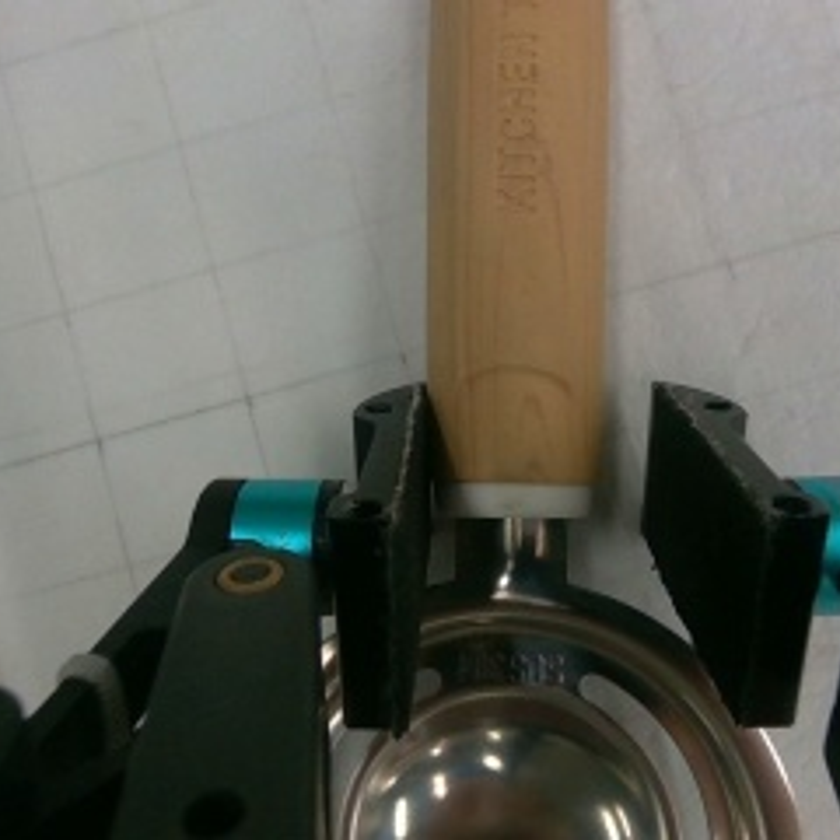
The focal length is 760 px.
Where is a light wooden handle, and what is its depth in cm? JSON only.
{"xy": [516, 271], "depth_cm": 8.7}
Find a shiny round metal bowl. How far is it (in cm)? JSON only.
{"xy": [572, 740], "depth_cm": 8.7}
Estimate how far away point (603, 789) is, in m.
0.086
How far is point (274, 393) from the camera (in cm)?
11.1
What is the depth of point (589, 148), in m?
0.088
